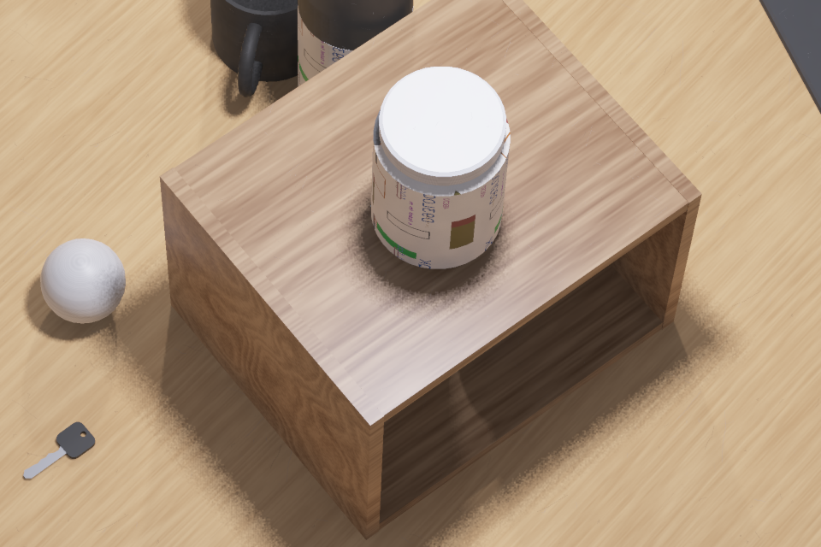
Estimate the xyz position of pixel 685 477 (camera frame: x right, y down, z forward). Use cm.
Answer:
(18.1, 13.4, 214.5)

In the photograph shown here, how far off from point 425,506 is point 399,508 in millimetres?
21

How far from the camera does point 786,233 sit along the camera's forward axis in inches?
87.78

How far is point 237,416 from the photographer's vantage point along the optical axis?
7.074 ft

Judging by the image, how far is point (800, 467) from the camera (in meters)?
2.15

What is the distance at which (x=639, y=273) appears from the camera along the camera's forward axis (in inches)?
85.43

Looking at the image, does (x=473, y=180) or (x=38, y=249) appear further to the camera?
(x=38, y=249)

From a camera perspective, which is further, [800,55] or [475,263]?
[800,55]

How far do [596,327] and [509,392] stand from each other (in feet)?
0.25

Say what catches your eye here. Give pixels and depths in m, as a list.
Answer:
- mug (256,39): 2.201 m
- jar (440,167): 1.903 m

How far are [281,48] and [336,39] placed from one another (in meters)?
0.14

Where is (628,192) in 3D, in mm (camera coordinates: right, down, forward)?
(136, -51, 2036)

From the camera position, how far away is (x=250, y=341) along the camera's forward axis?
6.813 ft

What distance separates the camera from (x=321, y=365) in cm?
197.5

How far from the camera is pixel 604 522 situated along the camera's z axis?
6.982ft

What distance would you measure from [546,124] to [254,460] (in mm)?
300

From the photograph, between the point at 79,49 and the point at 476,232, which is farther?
the point at 79,49

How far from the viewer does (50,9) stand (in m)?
2.30
